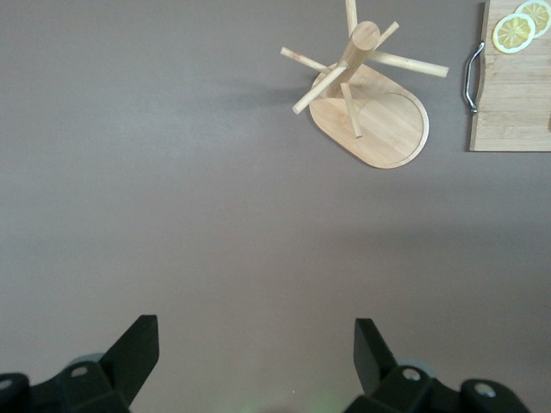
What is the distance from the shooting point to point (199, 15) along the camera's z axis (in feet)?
1.858

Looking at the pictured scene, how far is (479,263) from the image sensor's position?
0.616 m

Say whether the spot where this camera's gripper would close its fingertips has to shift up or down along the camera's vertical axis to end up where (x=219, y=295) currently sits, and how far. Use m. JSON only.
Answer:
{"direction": "down", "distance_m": 0.106}

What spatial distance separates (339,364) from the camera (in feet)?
2.191

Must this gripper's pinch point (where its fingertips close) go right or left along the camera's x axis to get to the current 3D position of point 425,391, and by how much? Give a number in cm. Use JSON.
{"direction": "right", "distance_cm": 5.4}

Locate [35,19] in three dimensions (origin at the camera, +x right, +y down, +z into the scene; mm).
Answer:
(-425, -334, 581)

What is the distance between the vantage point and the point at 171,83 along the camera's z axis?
589 millimetres

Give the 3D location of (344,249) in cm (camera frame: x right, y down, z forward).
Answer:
(12.5, 7.5, 62.5)

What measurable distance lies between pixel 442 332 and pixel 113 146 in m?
0.719

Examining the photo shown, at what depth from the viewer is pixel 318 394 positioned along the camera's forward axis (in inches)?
26.87

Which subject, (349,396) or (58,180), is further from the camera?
(349,396)

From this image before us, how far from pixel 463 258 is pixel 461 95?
0.292 m

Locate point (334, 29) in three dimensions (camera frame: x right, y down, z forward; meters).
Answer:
(0.095, -0.304, 0.559)

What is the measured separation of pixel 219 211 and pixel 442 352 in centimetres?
51.5

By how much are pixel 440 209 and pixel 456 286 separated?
0.507 feet

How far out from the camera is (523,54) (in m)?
0.534

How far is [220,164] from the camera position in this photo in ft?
1.999

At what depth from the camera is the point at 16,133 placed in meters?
0.618

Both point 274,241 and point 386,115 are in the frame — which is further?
point 274,241

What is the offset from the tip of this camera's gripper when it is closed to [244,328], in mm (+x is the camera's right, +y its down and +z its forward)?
(-58, 174, 501)

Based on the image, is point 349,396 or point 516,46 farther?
point 349,396

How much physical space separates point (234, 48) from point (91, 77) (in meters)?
0.264

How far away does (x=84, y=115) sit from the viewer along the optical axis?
1.989ft

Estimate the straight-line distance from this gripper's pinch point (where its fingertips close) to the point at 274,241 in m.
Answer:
0.466

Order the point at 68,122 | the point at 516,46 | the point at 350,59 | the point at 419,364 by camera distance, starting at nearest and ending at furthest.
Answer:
1. the point at 350,59
2. the point at 516,46
3. the point at 68,122
4. the point at 419,364

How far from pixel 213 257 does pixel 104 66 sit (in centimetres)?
39.7

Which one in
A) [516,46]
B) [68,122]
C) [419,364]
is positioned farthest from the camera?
[419,364]
